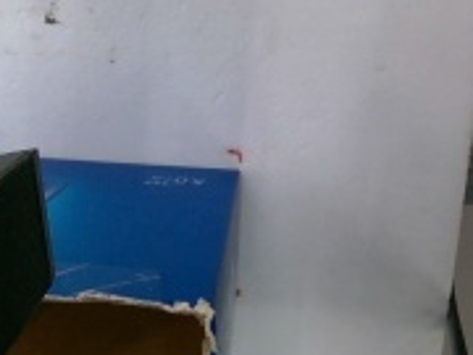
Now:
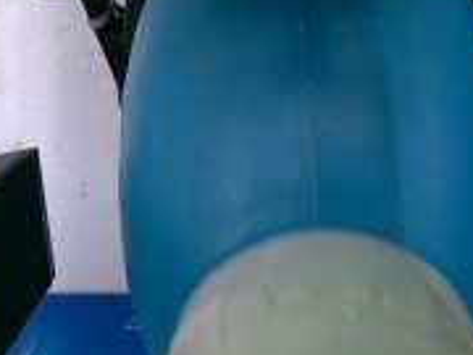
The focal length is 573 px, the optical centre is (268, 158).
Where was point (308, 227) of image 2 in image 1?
out of view
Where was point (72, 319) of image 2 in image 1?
[94, 176]
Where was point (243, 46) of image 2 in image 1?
out of view
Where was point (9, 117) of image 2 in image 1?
out of view
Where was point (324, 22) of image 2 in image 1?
out of view
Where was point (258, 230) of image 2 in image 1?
out of view
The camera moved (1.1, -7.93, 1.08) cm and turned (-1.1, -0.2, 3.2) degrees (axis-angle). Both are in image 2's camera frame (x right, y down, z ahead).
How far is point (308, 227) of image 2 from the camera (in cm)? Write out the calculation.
Match in image 1: out of view, so can't triangulate
Depth ≈ 7.9 cm
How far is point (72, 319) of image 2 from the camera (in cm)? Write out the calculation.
Match in image 1: (94, 176)
Lens distortion: small
Without the rotation = (94, 176) rotated by (1.1, 0.2, -3.2) degrees = (97, 175)
Shift in y = 175 - 319 = -144 px
Pixels from centre = 175 - 158 = 17 px
Depth = (focal length * move down - pixels from centre * move ahead) / shift = (573 * (-7.93) - 17 * 1.08) / (-144) = (-4543.89 - 18.36) / (-144) = -4562.25 / (-144) = 31.7 cm
